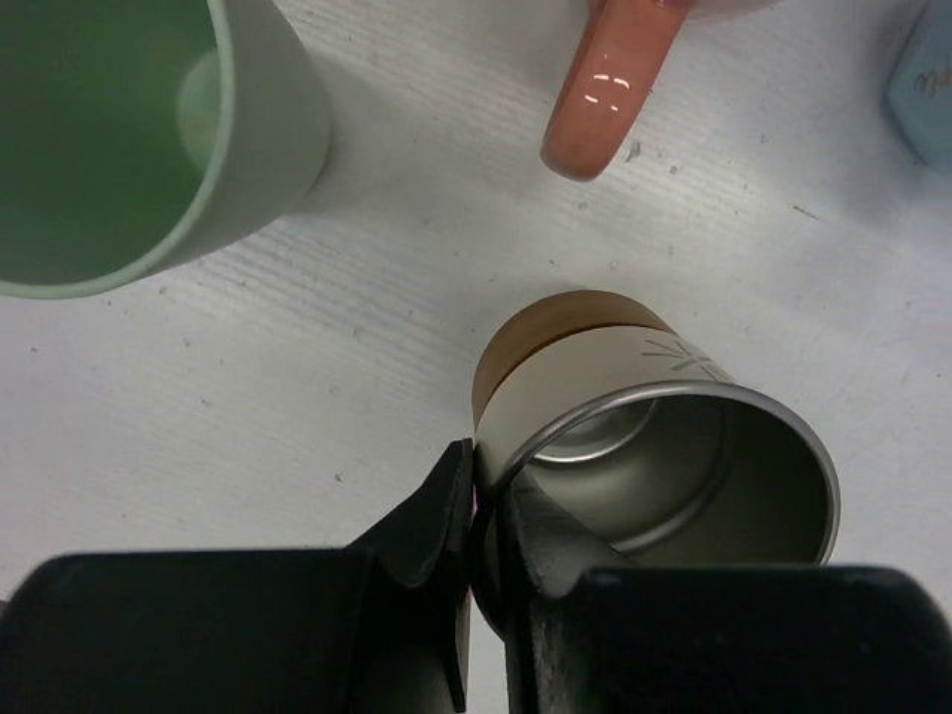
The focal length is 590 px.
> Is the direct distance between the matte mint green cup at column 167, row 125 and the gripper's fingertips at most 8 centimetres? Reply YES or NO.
NO
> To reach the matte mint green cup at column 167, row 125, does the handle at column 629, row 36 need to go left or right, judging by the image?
left
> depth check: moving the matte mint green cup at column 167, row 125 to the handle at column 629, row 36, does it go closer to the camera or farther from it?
closer
